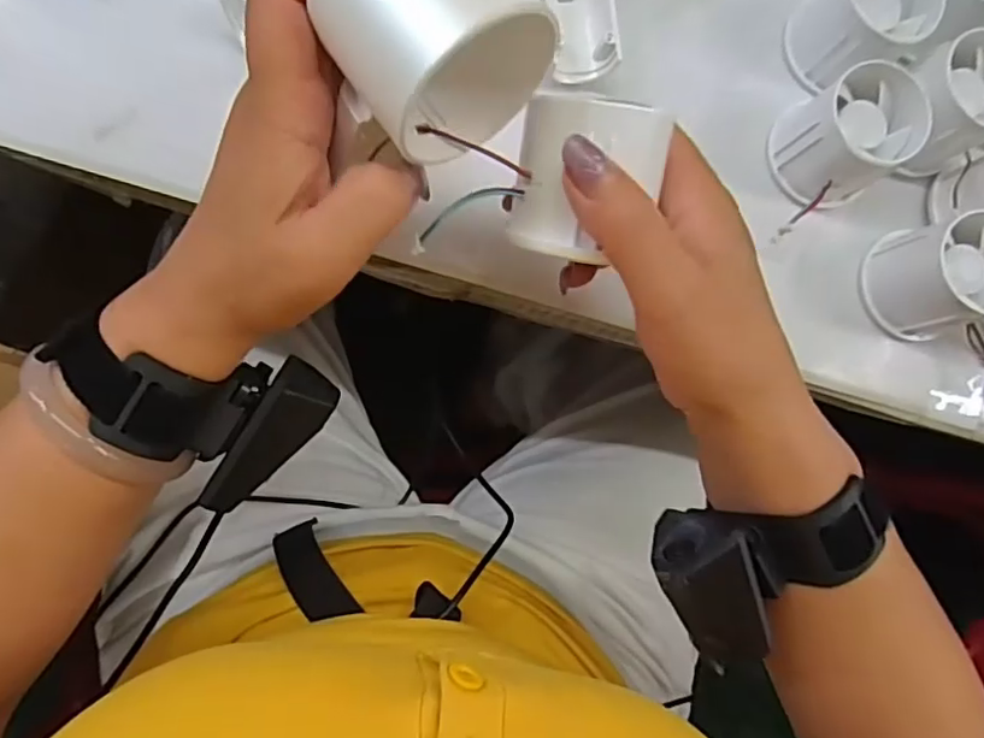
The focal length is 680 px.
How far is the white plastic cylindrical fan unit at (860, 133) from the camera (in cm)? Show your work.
Edge pixels: (775, 184), (921, 88)
Physical size ≈ 8.8 cm
Size in pixels = sqrt((921 - 775)^2 + (184 - 88)^2) = 175 px
Distance = focal length * physical size / size in pixels = 680 * 8.8 / 175 = 34.2 cm
